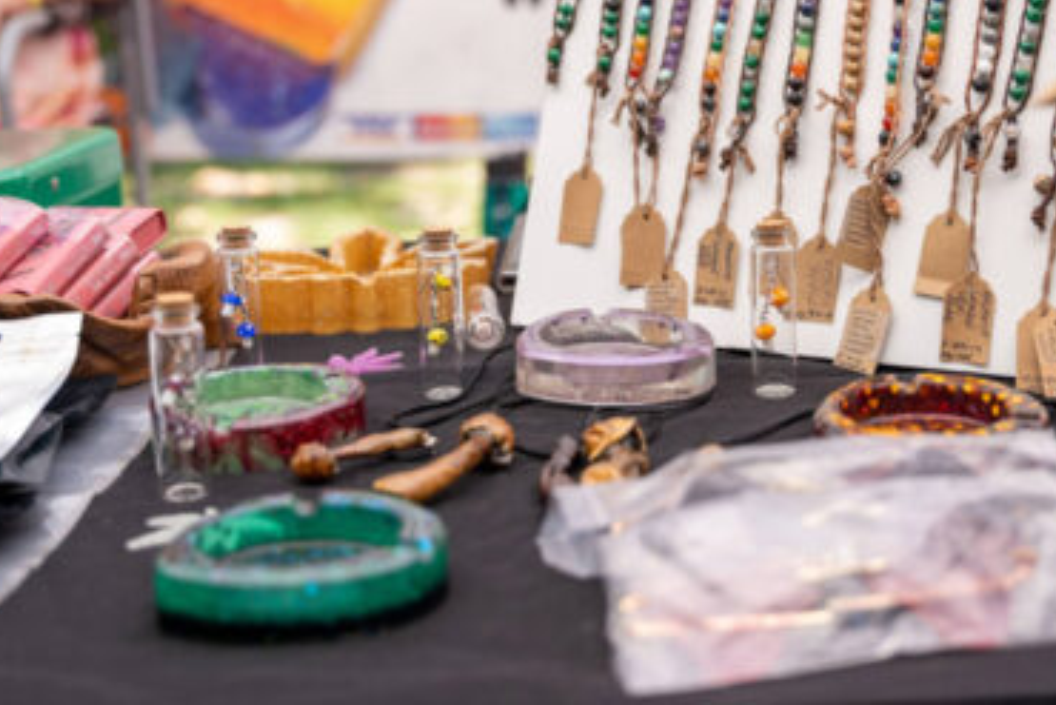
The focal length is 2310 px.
Q: From where this photo was taken, how far away is the green ceramic dish near (306, 563)?
A: 76.3 centimeters
Q: Check the length of the green ceramic dish near (306, 563).
A: 9.5 centimeters
Q: Longest visible extent of the small glass vial near (175, 395)?
A: 7.8 centimeters
Q: Depth-wise, which is further back, the beaded necklace near (1046, 321) or the clear plastic bag near (849, 558)?
A: The beaded necklace
